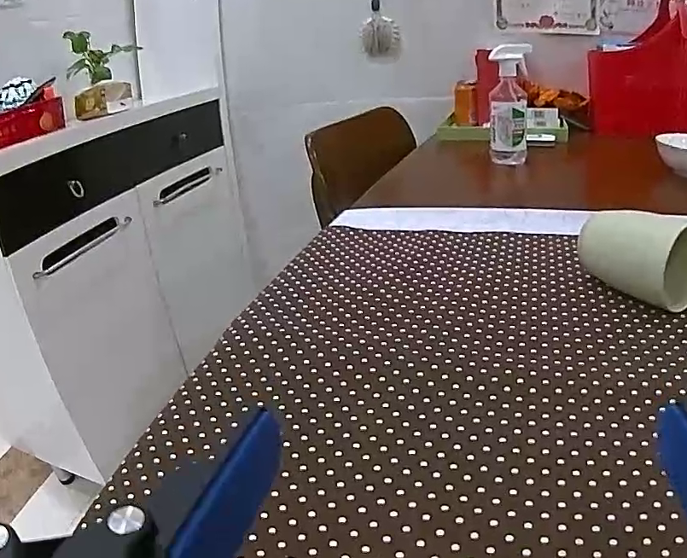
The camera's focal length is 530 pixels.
Say the depth of the spot at (618, 428).
Answer: 283mm
i need the depth for the spot at (107, 284)
Answer: 1203mm
Next: depth of the spot at (668, 312) minus depth of the spot at (588, 428).
Answer: 97mm
Where along the depth axis is the spot at (426, 107), counting from the camera?
Answer: 1408mm
Quick one: depth of the spot at (404, 142)?
Answer: 1193mm
i need the depth for the spot at (602, 7)
Answer: 1120mm
